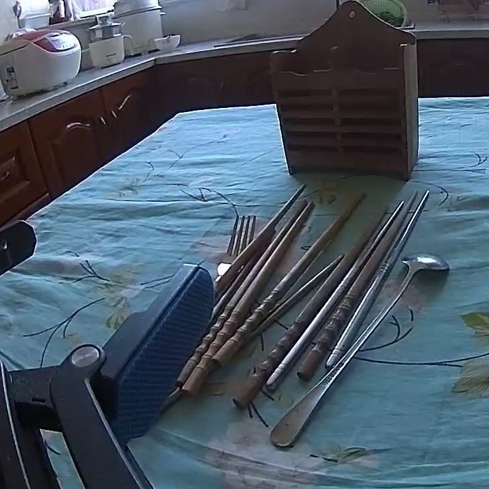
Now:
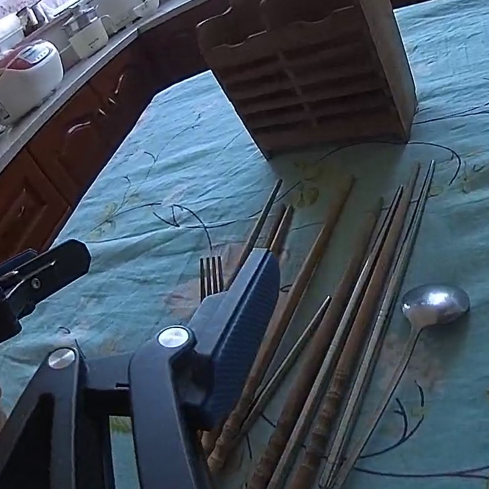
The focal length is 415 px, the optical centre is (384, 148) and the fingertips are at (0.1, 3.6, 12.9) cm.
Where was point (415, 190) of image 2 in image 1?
[412, 205]
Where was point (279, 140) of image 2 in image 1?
[307, 159]
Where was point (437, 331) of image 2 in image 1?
[425, 278]
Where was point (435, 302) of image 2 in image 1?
[425, 262]
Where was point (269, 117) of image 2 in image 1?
[306, 138]
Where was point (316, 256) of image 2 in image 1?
[332, 233]
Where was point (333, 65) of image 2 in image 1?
[371, 108]
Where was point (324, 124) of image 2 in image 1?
[348, 152]
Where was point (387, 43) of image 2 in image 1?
[411, 107]
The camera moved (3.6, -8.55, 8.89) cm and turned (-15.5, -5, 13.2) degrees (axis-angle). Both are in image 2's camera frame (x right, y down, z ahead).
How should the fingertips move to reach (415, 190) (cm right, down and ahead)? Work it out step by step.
In image 1: (412, 205)
Lens distortion: small
Corrected for the turn = (412, 205) rotated by (15.5, 5, -13.2) degrees = (448, 81)
Shift in y = 81 - 190 = -109 px
Pixels from centre = 81 - 148 = -67 px
Depth = (focal length · move down - pixels from centre · move ahead) / shift = (415 · (-8.55) - (-67) · 8.89) / (-109) = (-3548.25 - (-595.63)) / (-109) = -2952.62 / (-109) = 27.1 cm
Right of the camera = (x - centre x) · depth / focal length = (415 - 384) · 27.1 / 415 = 2.0 cm
Down from the camera = (y - centre y) · depth / focal length = (190 - 148) · 27.1 / 415 = 2.7 cm
From the fingertips = (right, down, depth) - fingertips = (2.0, 2.7, 27.1) - (0.1, 3.6, 12.9) = (1.9, -0.9, 14.2) cm
Would closing now pinch that exact spot? no
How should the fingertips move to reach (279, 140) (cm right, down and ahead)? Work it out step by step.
In image 1: (307, 159)
Lens distortion: small
Corrected for the turn = (307, 159) rotated by (15.5, 5, -13.2) degrees = (334, 60)
Shift in y = 60 - 140 = -80 px
Pixels from centre = 60 - 148 = -88 px
Depth = (focal length · move down - pixels from centre · move ahead) / shift = (415 · (-8.55) - (-88) · 8.89) / (-80) = (-3548.25 - (-782.32)) / (-80) = -2765.93 / (-80) = 34.6 cm
Right of the camera = (x - centre x) · depth / focal length = (279 - 384) · 34.6 / 415 = -8.8 cm
Down from the camera = (y - centre y) · depth / focal length = (140 - 148) · 34.6 / 415 = -0.7 cm
From the fingertips = (right, down, depth) - fingertips = (-8.8, -0.7, 34.6) - (0.1, 3.6, 12.9) = (-8.9, -4.3, 21.7) cm
Would closing now pinch that exact spot? no
